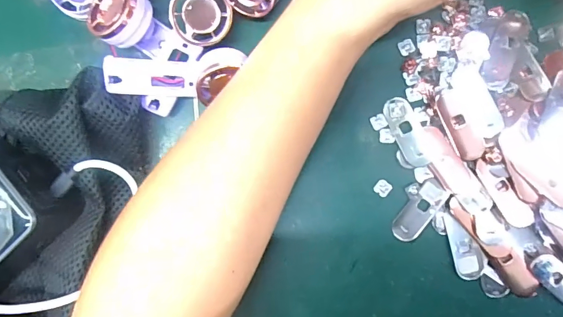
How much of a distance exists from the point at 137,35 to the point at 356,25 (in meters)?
0.148

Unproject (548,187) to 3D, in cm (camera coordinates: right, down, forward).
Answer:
(17.3, 1.8, 26.1)

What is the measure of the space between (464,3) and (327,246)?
0.641 feet

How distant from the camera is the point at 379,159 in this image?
0.283m

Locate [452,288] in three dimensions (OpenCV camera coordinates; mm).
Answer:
(119, 89, 282)

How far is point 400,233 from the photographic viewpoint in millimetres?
283

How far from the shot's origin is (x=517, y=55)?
26.8 cm

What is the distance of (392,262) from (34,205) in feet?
0.769

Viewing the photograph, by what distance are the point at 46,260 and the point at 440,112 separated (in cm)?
29.2

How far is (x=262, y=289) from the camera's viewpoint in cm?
29.0

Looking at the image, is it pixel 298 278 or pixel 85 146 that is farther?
pixel 298 278

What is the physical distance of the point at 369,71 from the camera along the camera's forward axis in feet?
0.923

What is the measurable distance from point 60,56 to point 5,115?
6.5 cm

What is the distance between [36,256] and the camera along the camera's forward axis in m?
0.287

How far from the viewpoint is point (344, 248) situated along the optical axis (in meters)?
0.287

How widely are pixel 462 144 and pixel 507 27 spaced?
0.282 feet

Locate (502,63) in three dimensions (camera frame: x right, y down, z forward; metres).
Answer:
(0.150, -0.065, 0.268)

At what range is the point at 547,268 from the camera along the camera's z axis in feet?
0.896

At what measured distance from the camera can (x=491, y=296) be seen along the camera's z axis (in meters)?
0.280

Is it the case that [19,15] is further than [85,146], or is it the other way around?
[19,15]

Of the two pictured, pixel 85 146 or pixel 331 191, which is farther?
pixel 331 191
